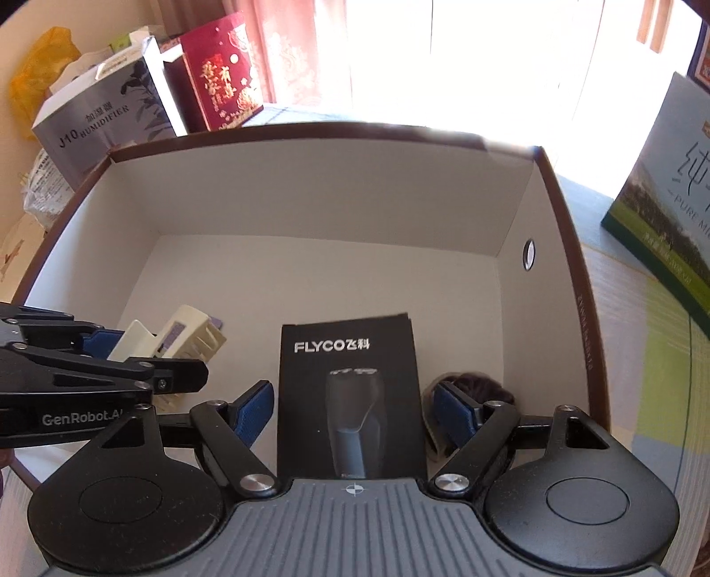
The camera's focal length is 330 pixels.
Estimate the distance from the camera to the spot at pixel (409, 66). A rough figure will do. 1.13m
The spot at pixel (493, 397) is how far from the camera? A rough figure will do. 0.18m
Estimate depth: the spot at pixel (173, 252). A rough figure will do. 0.29m
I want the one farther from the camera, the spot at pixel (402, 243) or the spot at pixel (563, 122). the spot at pixel (563, 122)
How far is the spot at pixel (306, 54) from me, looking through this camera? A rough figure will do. 1.03m
